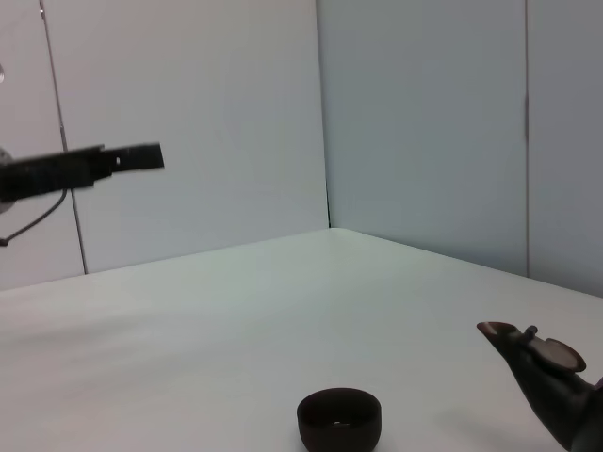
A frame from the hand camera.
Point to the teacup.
x=340, y=420
